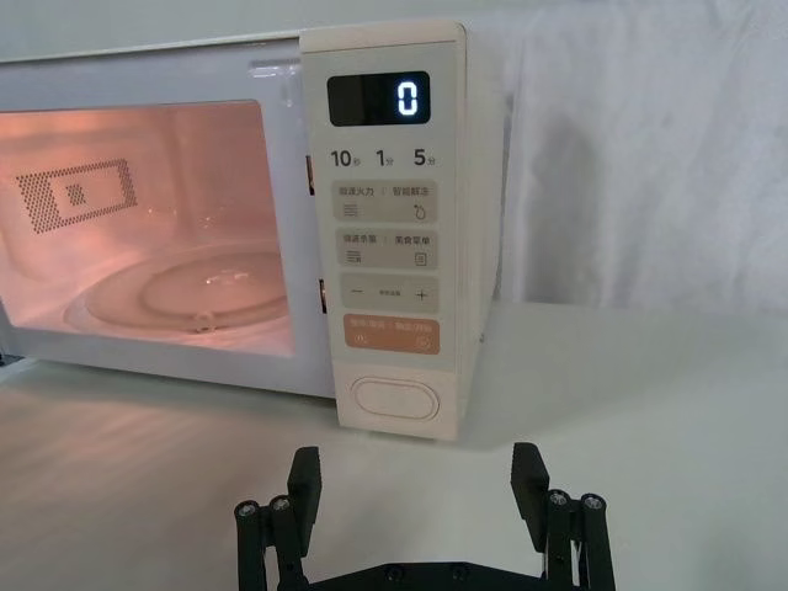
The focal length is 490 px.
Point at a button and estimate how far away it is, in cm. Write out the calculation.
Position in the image: (394, 402)
Edges: (353, 393), (438, 404)
Size in pixels = sqrt((438 - 353)^2 + (404 - 393)^2) = 86 px
Real size: about 5.6 cm
Depth = focal length * real size / size in pixels = 490 * 5.6 / 86 = 31.9 cm
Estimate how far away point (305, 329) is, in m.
0.314
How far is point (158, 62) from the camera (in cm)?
26.1
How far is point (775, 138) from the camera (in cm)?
48.7
